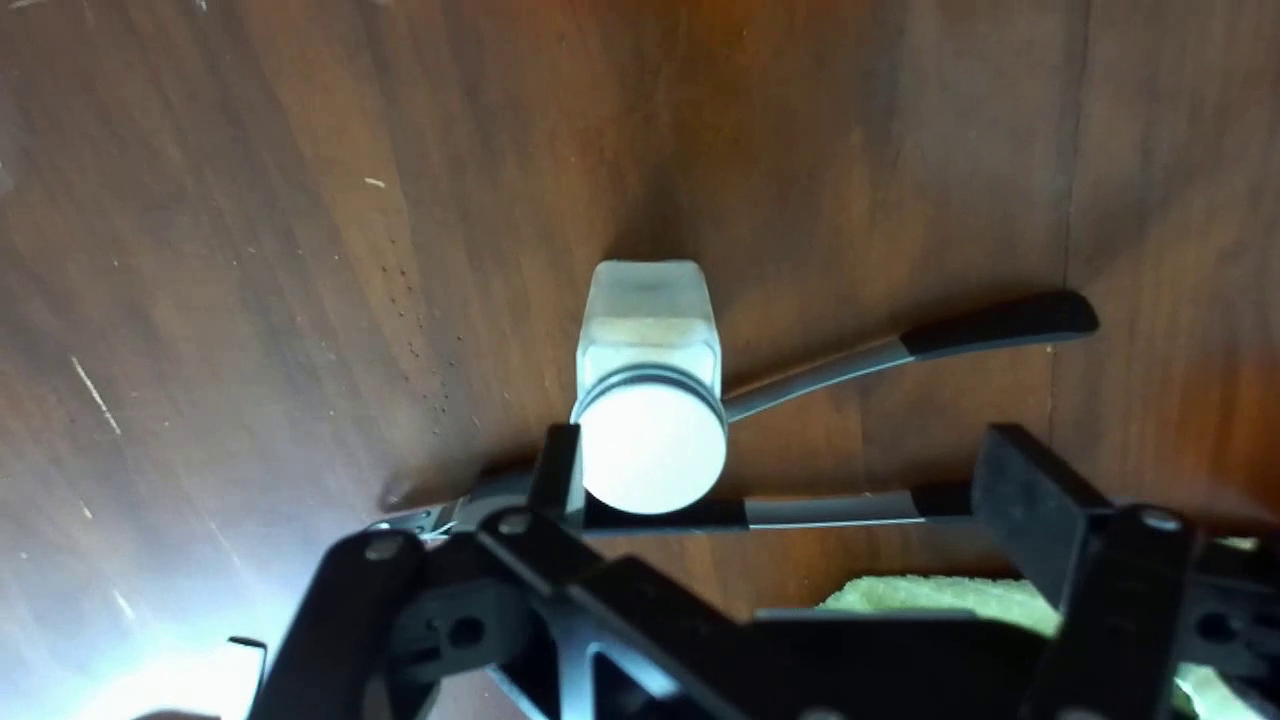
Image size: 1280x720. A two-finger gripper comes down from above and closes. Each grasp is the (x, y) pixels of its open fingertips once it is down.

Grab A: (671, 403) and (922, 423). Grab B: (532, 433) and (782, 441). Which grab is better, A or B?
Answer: B

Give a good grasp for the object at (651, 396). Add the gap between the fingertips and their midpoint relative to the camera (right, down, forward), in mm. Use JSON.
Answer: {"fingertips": [[543, 397], [754, 395]], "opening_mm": 64, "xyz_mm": [2, 10, 223]}

